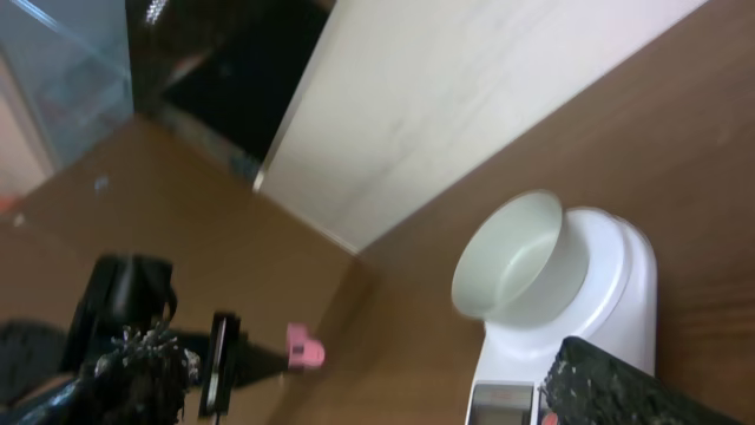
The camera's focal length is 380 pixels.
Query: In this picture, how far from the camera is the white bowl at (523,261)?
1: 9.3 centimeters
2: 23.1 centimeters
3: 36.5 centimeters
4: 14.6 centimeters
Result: 3
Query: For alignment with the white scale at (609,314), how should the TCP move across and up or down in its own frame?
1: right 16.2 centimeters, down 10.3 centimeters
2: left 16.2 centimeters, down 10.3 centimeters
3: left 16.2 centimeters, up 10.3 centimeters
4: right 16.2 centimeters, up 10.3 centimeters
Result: 1
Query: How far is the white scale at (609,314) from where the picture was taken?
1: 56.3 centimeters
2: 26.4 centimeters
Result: 2
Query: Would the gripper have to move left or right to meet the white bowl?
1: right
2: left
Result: 1
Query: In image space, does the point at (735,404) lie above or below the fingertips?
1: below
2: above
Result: 1
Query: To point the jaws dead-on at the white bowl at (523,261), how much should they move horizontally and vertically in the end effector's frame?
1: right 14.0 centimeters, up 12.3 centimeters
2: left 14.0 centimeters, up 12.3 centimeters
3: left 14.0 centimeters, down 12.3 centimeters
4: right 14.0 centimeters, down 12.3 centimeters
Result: 4
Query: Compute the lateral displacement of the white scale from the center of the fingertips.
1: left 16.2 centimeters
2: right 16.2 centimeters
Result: 2
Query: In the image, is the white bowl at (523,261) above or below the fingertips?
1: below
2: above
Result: 2
